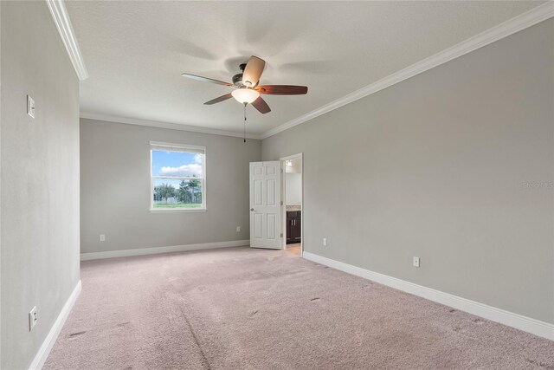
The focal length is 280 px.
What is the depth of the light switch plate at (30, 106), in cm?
179.0
